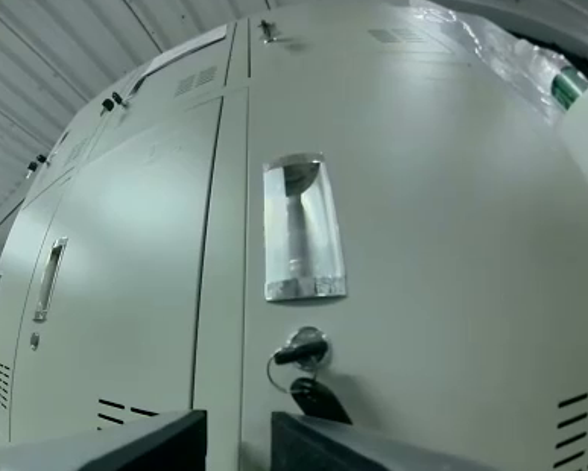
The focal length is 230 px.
| nearest to cam (the spot at column 382, row 170|the spot at column 398, row 243) | spot at column 398, row 243 |
| farther from lens, the key near column 300, row 350 or the spot at column 339, row 243 | spot at column 339, row 243 |
| camera range to the spot at column 219, row 448 (inches) | 3.4 |
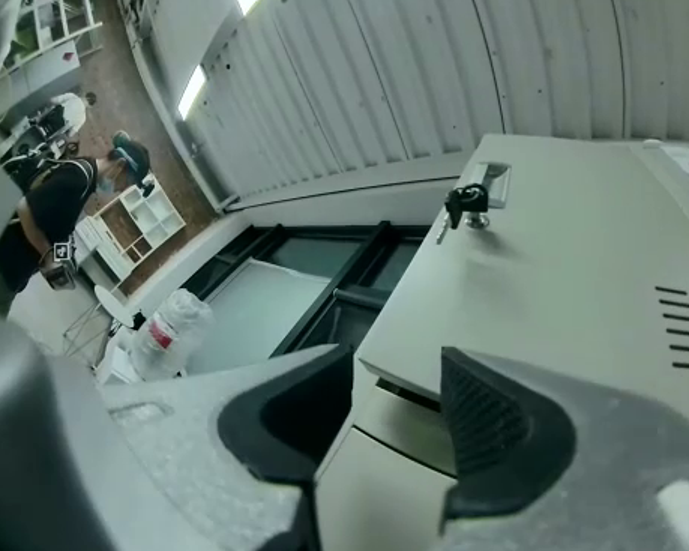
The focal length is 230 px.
| nearest to cam (the spot at column 269, row 219|the spot at column 278, row 105) | spot at column 278, row 105 |
| farther from lens, the spot at column 365, row 113 or the spot at column 392, row 62 | spot at column 365, row 113 |
| camera range to the spot at column 288, row 98 (inches) | 70.1 |
